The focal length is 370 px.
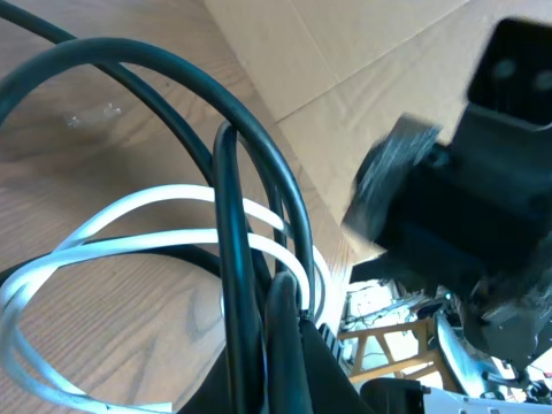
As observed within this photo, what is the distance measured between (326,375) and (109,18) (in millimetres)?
601

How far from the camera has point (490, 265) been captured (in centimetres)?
17.4

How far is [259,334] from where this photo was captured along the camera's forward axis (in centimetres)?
7.2

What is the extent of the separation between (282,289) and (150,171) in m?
0.407

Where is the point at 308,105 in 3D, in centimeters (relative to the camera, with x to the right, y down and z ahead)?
(7.6, -23.5, 86.3)

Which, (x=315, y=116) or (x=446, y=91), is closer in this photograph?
(x=446, y=91)

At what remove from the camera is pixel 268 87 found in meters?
0.875

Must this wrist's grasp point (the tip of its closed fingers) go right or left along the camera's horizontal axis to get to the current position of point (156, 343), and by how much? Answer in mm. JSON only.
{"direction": "left", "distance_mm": 115}

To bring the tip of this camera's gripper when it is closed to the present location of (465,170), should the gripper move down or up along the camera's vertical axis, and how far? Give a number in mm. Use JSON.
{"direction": "up", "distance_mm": 51}

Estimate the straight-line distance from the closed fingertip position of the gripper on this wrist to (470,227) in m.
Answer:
0.125

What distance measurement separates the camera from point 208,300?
446 mm

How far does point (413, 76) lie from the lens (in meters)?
0.771

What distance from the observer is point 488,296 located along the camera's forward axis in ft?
0.577

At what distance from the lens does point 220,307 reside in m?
0.455

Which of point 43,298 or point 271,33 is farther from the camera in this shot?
point 271,33

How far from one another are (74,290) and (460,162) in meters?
0.309

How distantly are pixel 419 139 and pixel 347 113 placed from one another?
698mm

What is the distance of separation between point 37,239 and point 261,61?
2.216 feet

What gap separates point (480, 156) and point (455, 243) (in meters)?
0.043

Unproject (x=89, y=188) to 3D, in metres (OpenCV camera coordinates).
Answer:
(-0.187, -0.019, 0.375)

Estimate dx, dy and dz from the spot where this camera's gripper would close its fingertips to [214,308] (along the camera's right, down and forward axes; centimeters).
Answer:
(-7.4, 8.8, 35.3)

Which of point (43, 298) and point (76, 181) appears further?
point (76, 181)

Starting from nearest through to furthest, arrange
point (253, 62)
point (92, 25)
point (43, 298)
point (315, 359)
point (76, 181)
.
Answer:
point (315, 359) → point (43, 298) → point (76, 181) → point (92, 25) → point (253, 62)

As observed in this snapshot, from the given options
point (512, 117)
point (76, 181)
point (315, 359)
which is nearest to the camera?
point (315, 359)

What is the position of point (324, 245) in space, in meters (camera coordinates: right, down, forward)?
(0.107, 0.084, 0.816)

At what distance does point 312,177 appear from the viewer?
0.930 metres

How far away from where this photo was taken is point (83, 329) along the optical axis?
0.309 m
